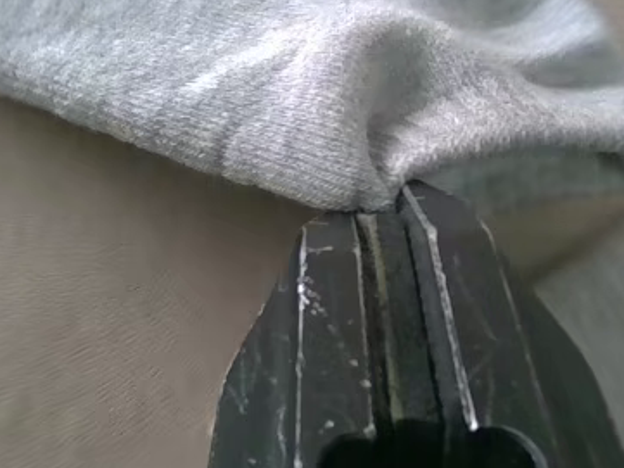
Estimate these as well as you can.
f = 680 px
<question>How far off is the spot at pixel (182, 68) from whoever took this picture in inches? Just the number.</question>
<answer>4.1</answer>
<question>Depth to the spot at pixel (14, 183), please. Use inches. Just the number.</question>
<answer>4.2</answer>
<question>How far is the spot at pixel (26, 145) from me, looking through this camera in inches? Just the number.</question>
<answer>4.3</answer>
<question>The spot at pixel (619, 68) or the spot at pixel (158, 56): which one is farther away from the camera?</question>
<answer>spot at pixel (619, 68)</answer>
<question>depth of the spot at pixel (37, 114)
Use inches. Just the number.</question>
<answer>4.4</answer>
